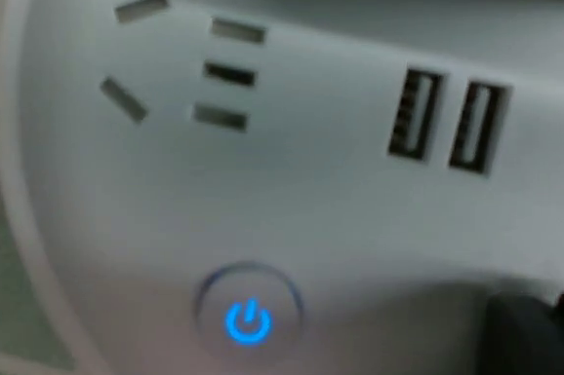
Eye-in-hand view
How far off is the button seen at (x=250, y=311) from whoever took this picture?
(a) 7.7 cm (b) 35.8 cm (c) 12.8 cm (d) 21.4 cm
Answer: c
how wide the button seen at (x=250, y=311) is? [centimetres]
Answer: 1.5 cm
